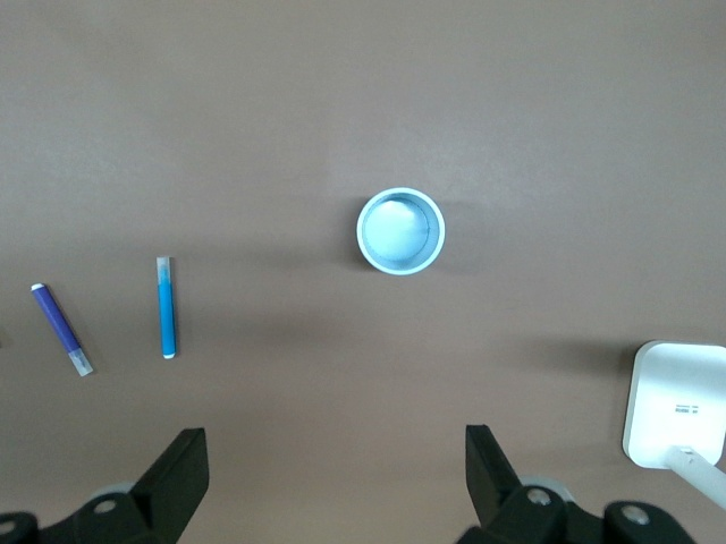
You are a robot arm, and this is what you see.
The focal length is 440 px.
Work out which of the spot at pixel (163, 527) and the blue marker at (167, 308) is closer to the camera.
spot at pixel (163, 527)
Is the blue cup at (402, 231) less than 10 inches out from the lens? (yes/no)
no
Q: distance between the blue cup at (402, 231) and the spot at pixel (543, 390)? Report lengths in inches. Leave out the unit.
11.0
